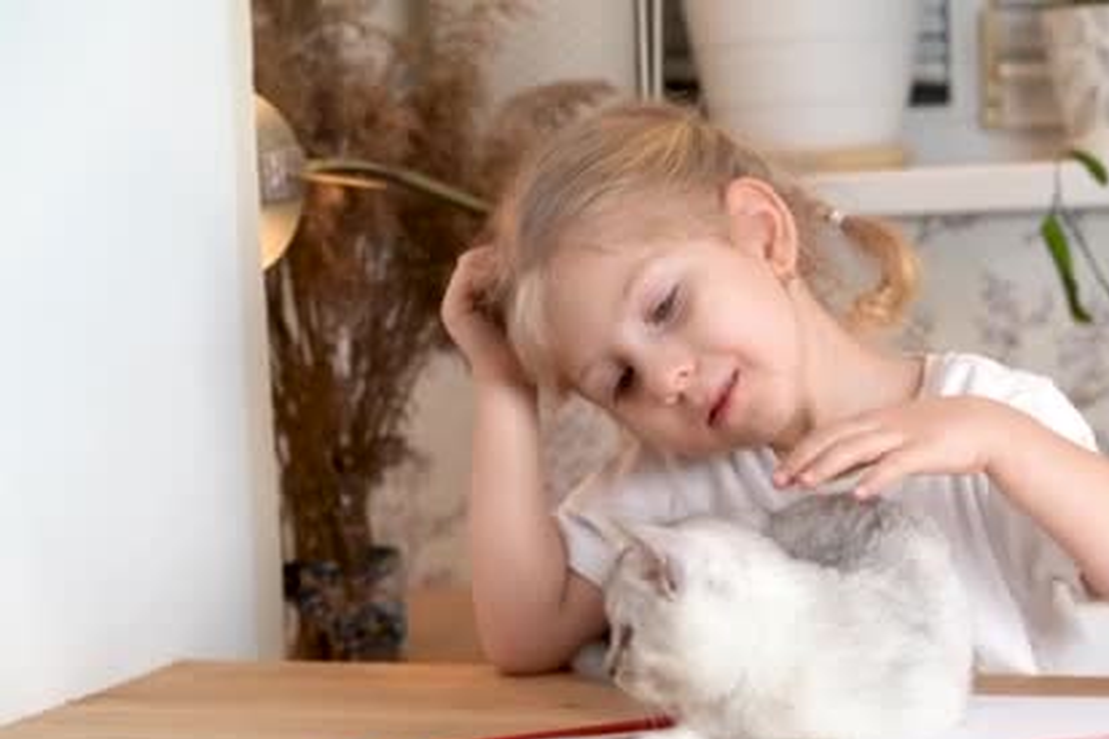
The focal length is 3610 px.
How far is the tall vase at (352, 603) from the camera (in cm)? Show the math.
Edge pixels: (286, 601), (403, 601)
True size ~ 8.4 cm
Size in the image = 403 - 286 = 117 px
Depth = focal length * true size / size in the image = 3610 * 8.4 / 117 = 259.2 cm
